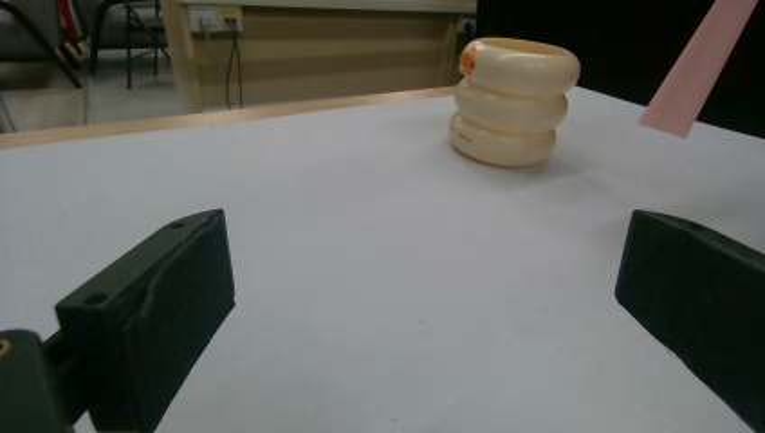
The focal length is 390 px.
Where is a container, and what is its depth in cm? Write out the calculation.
Pixel: (513, 101)
Endpoints: (456, 93), (564, 111)
Size in pixels = sqrt((564 - 456)^2 + (111 - 93)^2) = 109 px
True size: about 9.5 cm
Depth = focal length * true size / size in pixels = 390 * 9.5 / 109 = 34.0 cm
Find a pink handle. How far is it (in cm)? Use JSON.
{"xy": [700, 69], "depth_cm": 24.7}
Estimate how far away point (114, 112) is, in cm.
229.3
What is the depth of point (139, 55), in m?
3.360
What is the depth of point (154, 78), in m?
2.939
